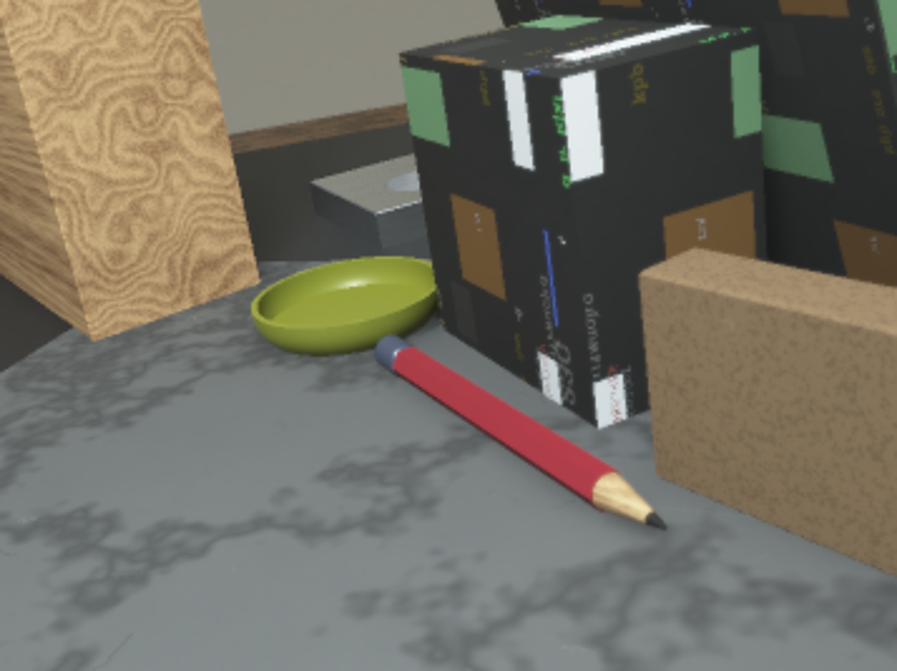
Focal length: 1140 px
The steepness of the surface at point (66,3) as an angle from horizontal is 90 deg.
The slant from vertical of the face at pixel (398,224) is 0 deg.
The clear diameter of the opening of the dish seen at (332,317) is 2.1 in.
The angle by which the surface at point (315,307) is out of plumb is 88 deg.
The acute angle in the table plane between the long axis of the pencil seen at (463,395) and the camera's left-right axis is 61 deg.
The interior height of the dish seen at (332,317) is 0.3 in.
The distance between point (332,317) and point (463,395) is 3.4 in.
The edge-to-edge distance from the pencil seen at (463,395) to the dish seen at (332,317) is 0.4 in.
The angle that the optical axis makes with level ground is 22 deg.
